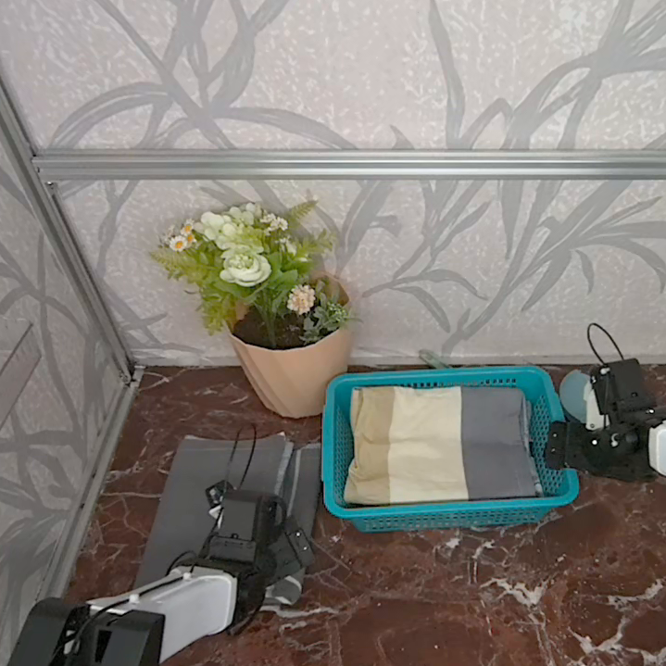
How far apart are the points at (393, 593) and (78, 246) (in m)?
0.72
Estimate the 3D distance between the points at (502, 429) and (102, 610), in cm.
66.9
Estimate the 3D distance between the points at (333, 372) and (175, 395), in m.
0.31
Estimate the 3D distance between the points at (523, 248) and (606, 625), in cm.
58.9
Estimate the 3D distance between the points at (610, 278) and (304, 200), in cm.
51.9
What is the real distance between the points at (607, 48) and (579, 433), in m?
0.50
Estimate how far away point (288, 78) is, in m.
0.90
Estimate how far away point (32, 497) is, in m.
1.00
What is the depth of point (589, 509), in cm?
104.5
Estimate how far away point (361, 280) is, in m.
1.15
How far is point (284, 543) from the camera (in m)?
0.89
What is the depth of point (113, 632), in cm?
48.0
